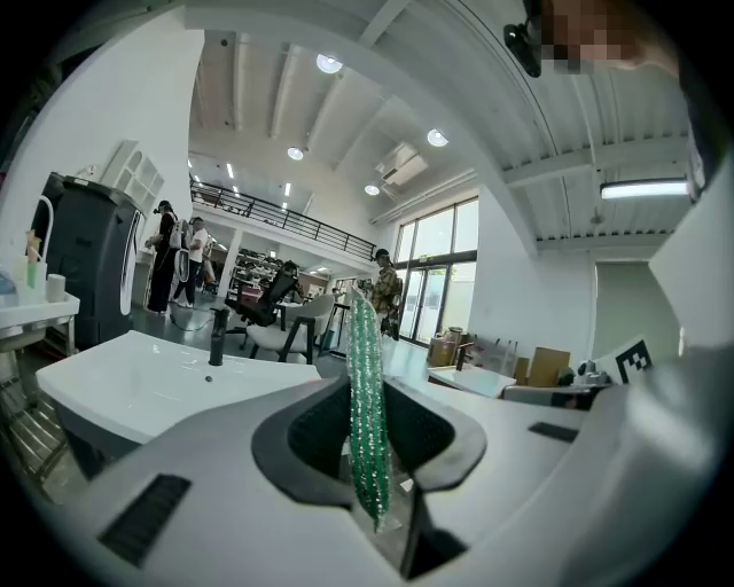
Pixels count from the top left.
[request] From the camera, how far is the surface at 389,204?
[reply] Approx. 6.57 meters
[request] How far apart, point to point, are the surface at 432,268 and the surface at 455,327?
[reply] Approx. 2.10 meters
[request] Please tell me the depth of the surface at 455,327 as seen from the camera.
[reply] Approx. 3.48 meters
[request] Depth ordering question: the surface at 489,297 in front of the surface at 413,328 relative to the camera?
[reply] Yep
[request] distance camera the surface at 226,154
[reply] Approx. 3.77 meters
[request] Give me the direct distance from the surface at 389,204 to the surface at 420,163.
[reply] Approx. 2.51 meters
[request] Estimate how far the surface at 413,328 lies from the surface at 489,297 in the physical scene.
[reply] Approx. 2.40 meters
